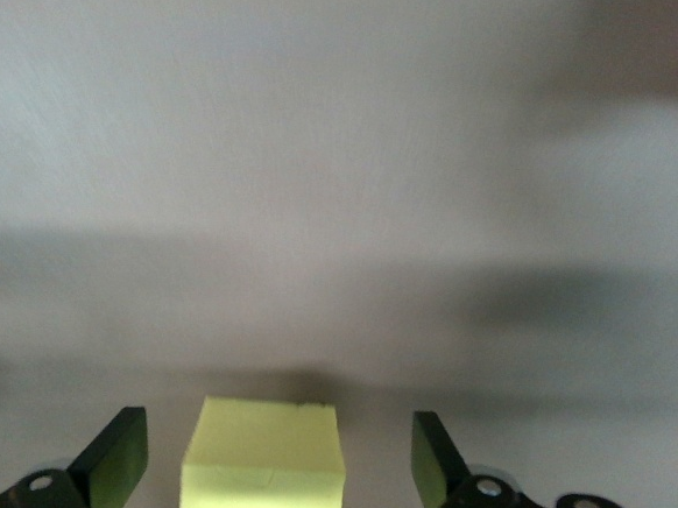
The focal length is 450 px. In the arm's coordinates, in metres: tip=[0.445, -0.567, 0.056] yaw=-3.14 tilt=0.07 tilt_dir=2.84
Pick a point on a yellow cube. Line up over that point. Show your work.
Yellow cube: pixel (263, 465)
Where the gripper would land: (280, 376)
Offset right in the picture: about -0.007 m
Offset up in the picture: about -0.016 m
Picture right, in the arm's axes = (cos(yaw), sin(yaw)) = (cos(-3.14), sin(-3.14)) = (-1.000, -0.002)
Picture up, in the arm's axes = (-sin(yaw), cos(yaw)) = (0.002, -1.000)
Move = offset right * picture right + offset up * picture up = -0.007 * (-1.000, -0.002) + (-0.016) * (0.002, -1.000) = (0.007, 0.016) m
New position = tip + move = (0.445, -0.567) + (0.007, 0.016) = (0.452, -0.551) m
Length of the move = sqrt(0.007^2 + 0.016^2) = 0.017 m
Already lined up (within 0.02 m)? 0.017 < 0.02, so yes
